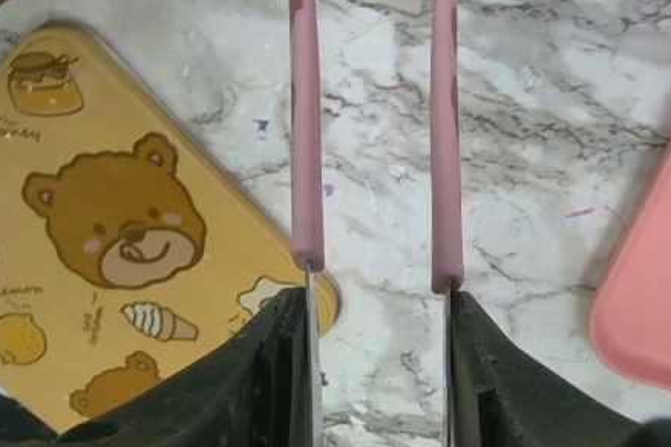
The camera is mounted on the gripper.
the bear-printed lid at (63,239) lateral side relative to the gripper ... left
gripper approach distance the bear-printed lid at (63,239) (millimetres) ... 113
